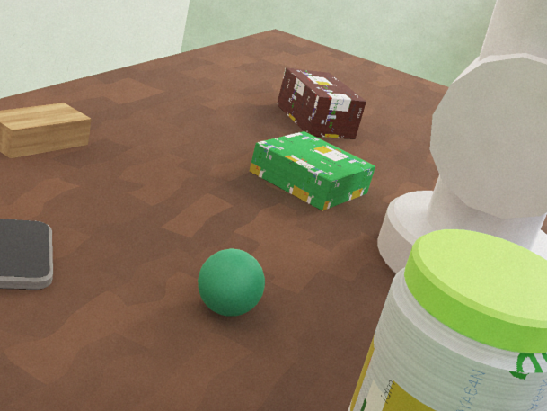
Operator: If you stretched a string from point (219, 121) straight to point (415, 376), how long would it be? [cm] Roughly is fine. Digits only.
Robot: 50
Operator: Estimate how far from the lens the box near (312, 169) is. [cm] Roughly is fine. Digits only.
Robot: 62
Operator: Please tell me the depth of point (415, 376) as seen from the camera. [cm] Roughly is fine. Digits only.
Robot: 29
